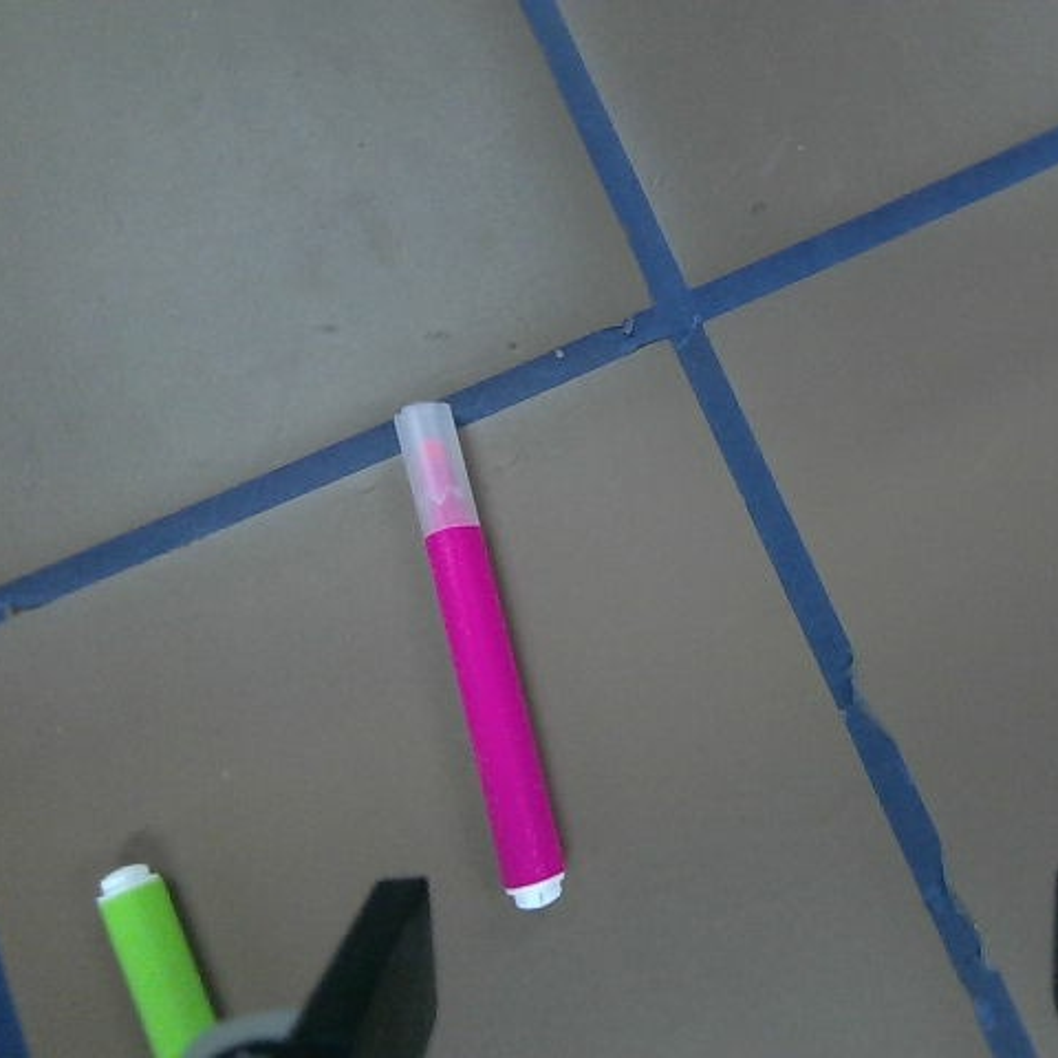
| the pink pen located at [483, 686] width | 1.6 centimeters. |
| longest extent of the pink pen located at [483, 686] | 13.4 centimeters. |
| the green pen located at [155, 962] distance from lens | 25.9 centimeters. |
